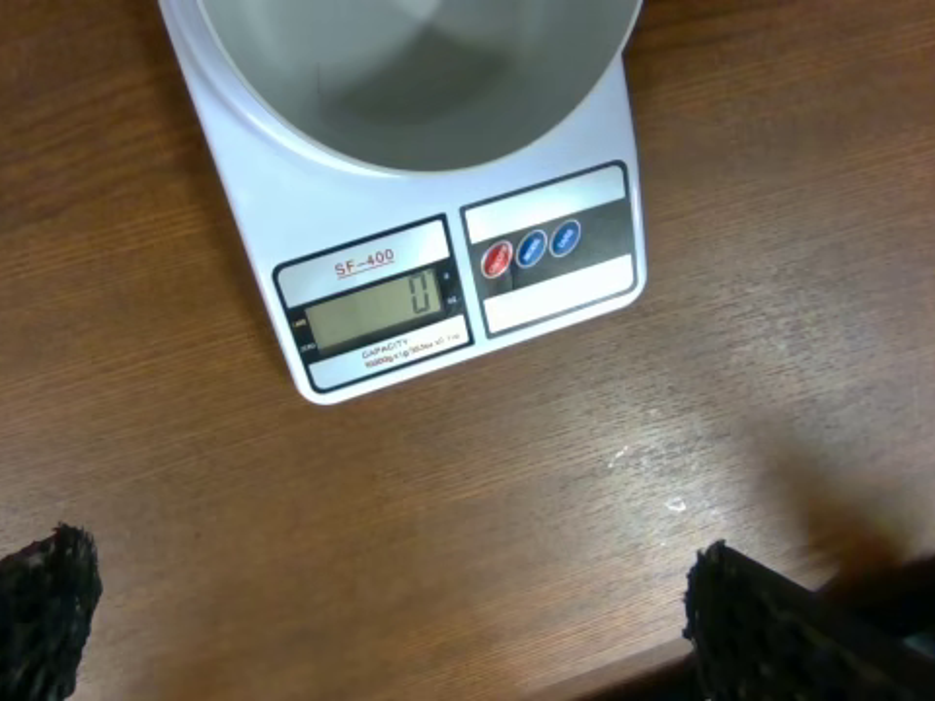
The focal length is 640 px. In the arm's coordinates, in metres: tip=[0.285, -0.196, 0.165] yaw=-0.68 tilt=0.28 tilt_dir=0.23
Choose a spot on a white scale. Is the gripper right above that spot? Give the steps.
White scale: pixel (417, 119)
Where the gripper would land: (331, 344)
Error right in the picture ≈ 0.026 m
Error up in the picture ≈ 0.080 m
Picture right, in the arm's axes = (cos(yaw), sin(yaw)) = (cos(-0.68), sin(-0.68)) = (0.778, -0.629)
Picture up, in the arm's axes = (-sin(yaw), cos(yaw)) = (0.629, 0.778)
Move = error right × picture right + error up × picture up = 0.026 × (0.778, -0.629) + 0.080 × (0.629, 0.778) = (0.071, 0.046) m
New position = tip + move = (0.285, -0.196) + (0.071, 0.046) = (0.356, -0.150) m
Length of the move = √(0.071² + 0.046²) = 0.085 m
Lined up (within 0.02 m)? 0.085 ≥ 0.02, so no
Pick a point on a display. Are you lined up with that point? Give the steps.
Display: pixel (396, 302)
Where the gripper would land: (331, 344)
Error right in the picture ≈ 0.024 m
Error up in the picture ≈ 0.016 m
Picture right, in the arm's axes = (cos(yaw), sin(yaw)) = (cos(-0.68), sin(-0.68)) = (0.778, -0.629)
Picture up, in the arm's axes = (-sin(yaw), cos(yaw)) = (0.629, 0.778)
Move = error right × picture right + error up × picture up = 0.024 × (0.778, -0.629) + 0.016 × (0.629, 0.778) = (0.029, -0.003) m
New position = tip + move = (0.285, -0.196) + (0.029, -0.003) = (0.314, -0.199) m
Length of the move = √(0.029² + (-0.003)²) = 0.029 m
Lined up (within 0.02 m)? 0.029 ≥ 0.02, so no
